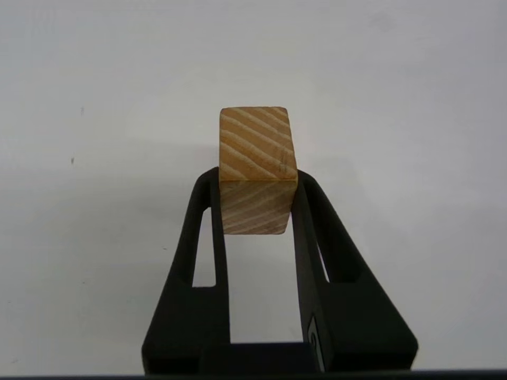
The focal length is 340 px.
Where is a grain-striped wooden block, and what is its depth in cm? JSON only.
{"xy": [257, 159], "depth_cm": 11.9}
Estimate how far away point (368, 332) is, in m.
0.068
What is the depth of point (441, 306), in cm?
21.1
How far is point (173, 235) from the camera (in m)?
0.202
